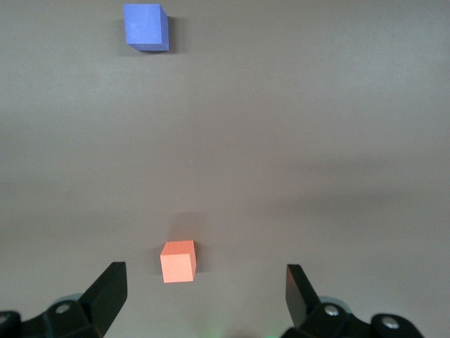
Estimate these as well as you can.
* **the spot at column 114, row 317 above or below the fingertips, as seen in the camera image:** below
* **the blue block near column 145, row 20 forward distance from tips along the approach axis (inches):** 12.4
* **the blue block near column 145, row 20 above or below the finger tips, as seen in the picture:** above
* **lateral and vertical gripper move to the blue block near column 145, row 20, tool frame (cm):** left: 11.9 and up: 27.1
